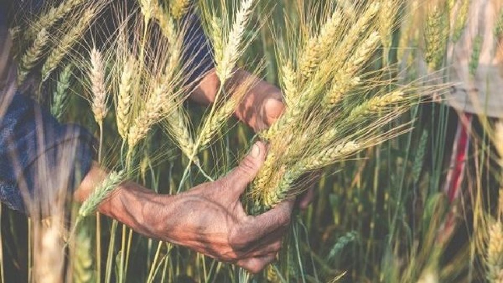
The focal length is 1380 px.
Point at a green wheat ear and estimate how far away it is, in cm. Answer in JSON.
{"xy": [101, 193], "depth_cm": 151.7}
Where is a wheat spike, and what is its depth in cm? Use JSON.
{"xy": [125, 97], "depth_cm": 157.7}
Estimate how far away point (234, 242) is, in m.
1.685
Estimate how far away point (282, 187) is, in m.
1.635
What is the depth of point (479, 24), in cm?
221.9
